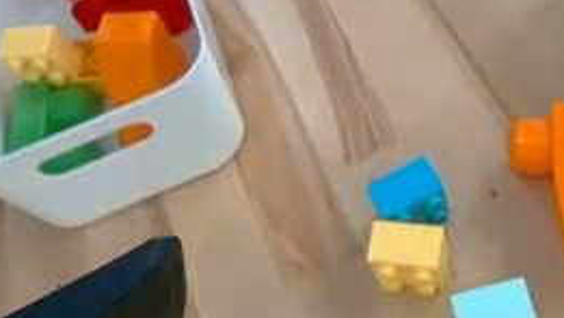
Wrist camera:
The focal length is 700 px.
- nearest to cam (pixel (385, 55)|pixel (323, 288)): pixel (323, 288)
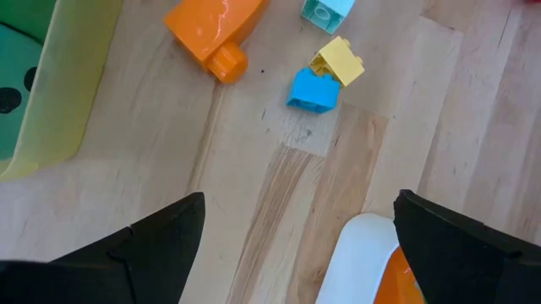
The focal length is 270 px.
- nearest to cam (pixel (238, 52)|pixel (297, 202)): pixel (238, 52)
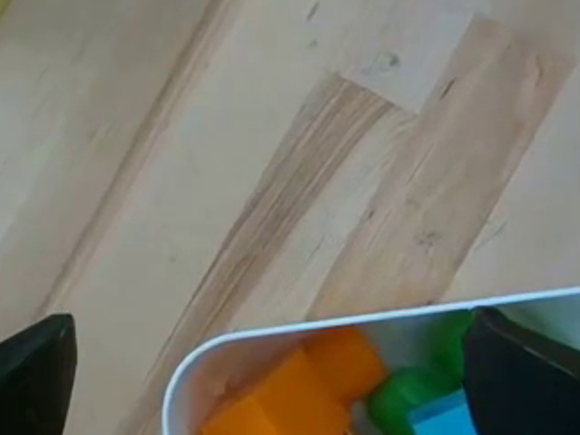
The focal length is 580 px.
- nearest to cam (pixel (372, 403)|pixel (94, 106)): pixel (372, 403)
